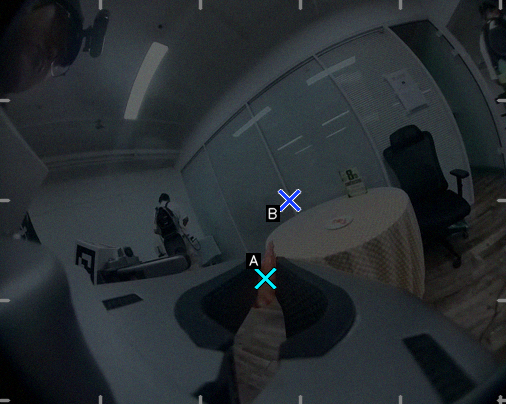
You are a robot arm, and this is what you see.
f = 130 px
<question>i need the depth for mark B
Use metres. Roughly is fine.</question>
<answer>About 1.6 meters from the camera.</answer>
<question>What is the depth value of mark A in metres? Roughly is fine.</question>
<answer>About 0.1 meters.</answer>
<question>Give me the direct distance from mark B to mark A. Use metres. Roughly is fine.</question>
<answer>~1.6 meters</answer>
